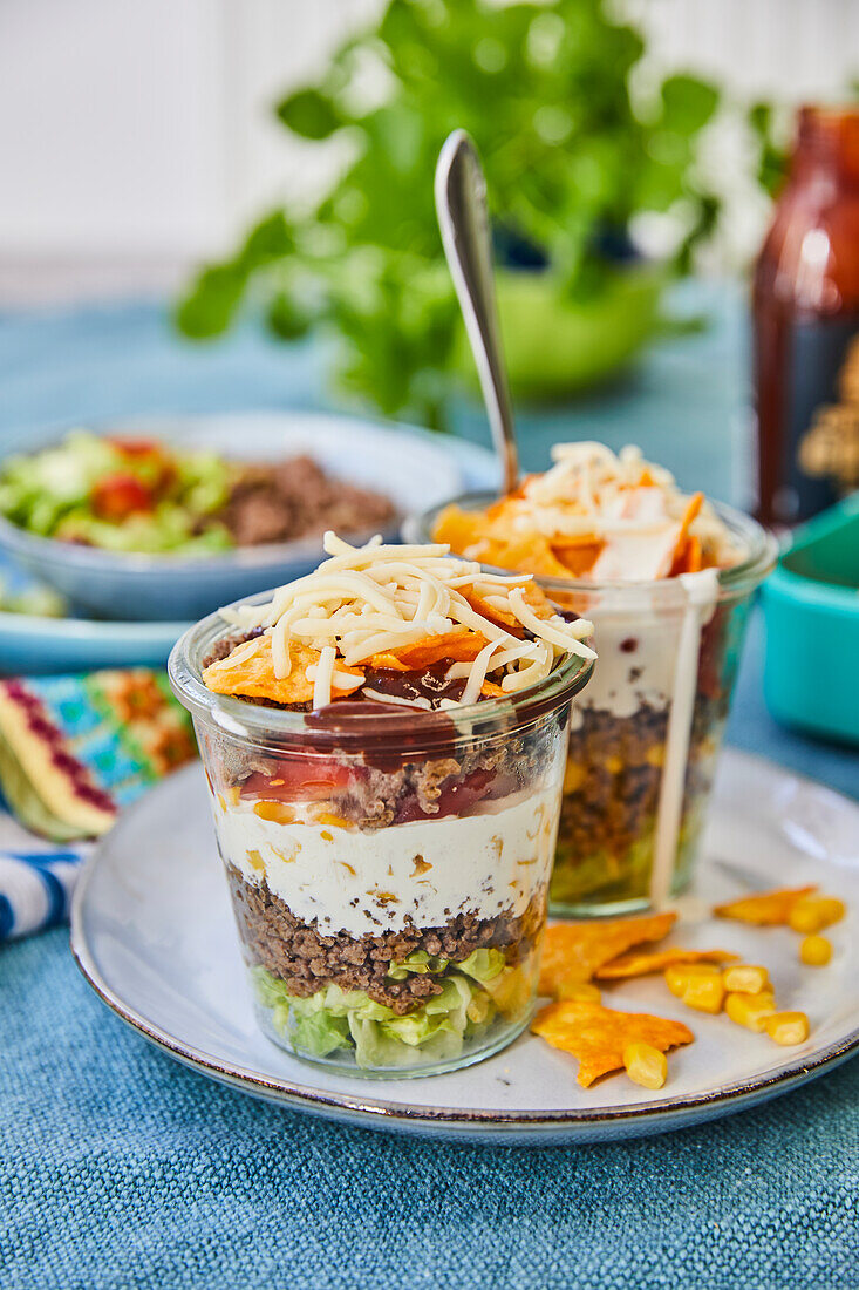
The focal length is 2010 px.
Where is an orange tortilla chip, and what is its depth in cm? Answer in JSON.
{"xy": [604, 1034], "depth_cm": 48.2}
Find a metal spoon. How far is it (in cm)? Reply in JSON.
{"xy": [476, 285], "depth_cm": 58.4}
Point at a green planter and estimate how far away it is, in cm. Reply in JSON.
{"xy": [567, 332], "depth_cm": 99.5}
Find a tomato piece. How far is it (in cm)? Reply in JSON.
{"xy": [297, 779], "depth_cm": 45.5}
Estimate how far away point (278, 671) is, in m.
0.453
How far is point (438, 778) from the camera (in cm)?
45.0
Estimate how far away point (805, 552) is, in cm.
69.2
